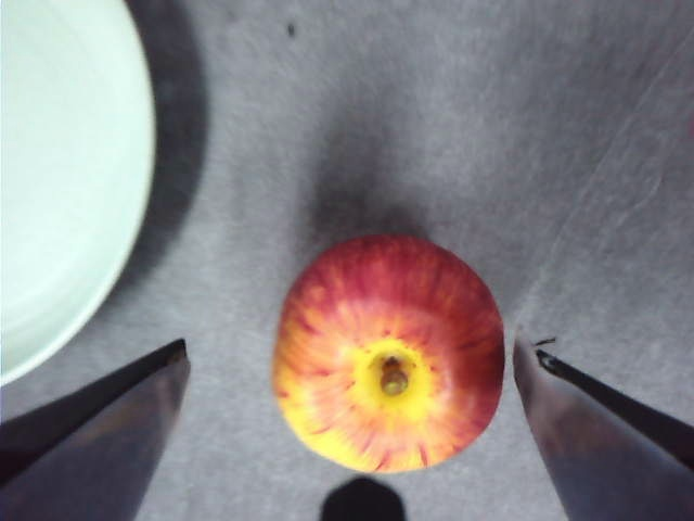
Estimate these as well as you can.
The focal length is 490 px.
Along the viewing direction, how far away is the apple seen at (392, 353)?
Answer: about 12.8 centimetres
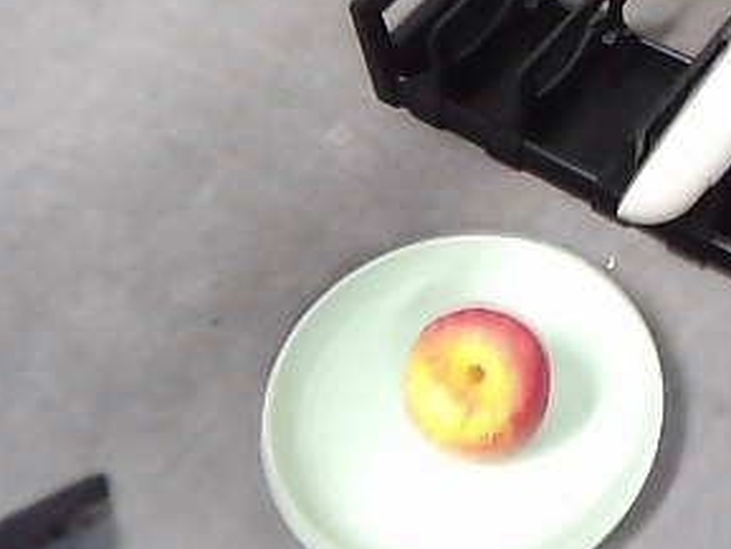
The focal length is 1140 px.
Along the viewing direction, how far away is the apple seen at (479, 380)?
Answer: about 52.5 centimetres
